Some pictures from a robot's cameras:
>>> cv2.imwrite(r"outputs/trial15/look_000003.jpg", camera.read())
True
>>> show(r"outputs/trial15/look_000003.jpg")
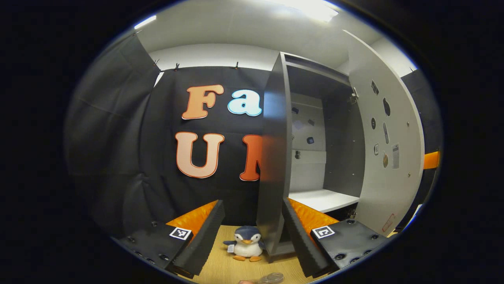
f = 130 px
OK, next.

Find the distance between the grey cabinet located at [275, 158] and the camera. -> I'd estimate 36.9 centimetres.
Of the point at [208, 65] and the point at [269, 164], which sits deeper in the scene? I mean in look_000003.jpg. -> The point at [208, 65] sits farther back.
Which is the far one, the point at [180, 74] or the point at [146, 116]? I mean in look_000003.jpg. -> The point at [180, 74].
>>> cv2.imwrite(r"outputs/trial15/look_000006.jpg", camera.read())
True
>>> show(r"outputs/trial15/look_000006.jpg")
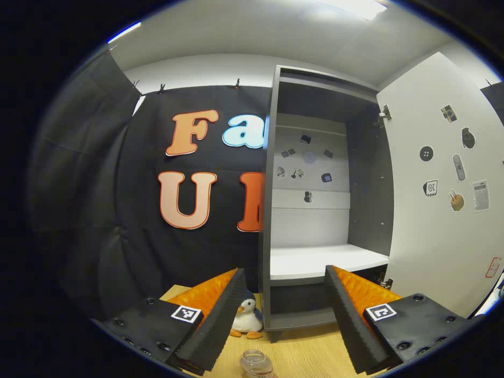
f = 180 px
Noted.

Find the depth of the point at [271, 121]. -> It's roughly 34.1 centimetres from the lens.
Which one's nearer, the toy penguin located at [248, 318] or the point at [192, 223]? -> The toy penguin located at [248, 318] is in front.
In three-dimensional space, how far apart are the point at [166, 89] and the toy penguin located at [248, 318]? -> My estimate is 141.1 centimetres.
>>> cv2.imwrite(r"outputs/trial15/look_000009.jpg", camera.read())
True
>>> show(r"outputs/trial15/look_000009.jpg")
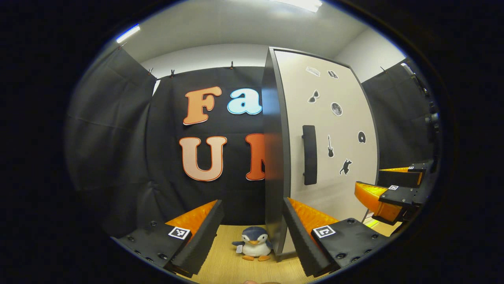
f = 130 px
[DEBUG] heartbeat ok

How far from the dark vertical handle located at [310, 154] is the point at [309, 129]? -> Somewhere around 5.9 centimetres.
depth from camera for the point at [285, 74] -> 29.7 centimetres or so.
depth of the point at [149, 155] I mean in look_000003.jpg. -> The point at [149, 155] sits about 62.4 centimetres away.
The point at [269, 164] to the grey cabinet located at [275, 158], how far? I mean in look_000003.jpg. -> Straight line: 7.5 centimetres.
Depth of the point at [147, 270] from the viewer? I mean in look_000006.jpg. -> The point at [147, 270] sits about 71.7 centimetres away.
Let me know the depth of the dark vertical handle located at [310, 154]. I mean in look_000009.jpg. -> Around 23.6 centimetres.
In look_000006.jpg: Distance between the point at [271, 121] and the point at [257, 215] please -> I get 49.2 centimetres.
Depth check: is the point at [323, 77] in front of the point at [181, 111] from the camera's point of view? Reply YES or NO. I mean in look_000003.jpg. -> YES
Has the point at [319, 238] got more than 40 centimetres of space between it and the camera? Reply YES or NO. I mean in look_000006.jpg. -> YES
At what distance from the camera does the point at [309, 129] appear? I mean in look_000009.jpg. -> I'd estimate 24.2 centimetres.
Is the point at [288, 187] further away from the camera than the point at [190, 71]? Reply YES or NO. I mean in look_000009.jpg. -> NO
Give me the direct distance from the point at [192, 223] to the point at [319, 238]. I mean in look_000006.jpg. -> Around 55.3 centimetres, point to point.
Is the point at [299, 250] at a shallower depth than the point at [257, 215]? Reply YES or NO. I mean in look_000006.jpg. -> YES
